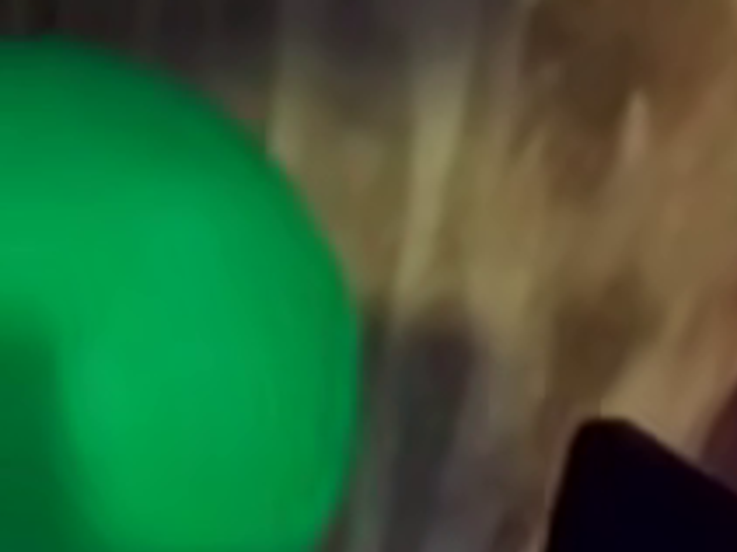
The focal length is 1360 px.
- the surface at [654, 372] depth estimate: 19.7 cm.
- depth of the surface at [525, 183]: 18.1 cm.
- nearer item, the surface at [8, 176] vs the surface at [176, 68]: The surface at [8, 176].
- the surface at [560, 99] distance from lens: 17.8 cm.
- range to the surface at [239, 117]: 16.6 cm.
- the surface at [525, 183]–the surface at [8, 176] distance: 8.9 cm.
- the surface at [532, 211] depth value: 18.3 cm.
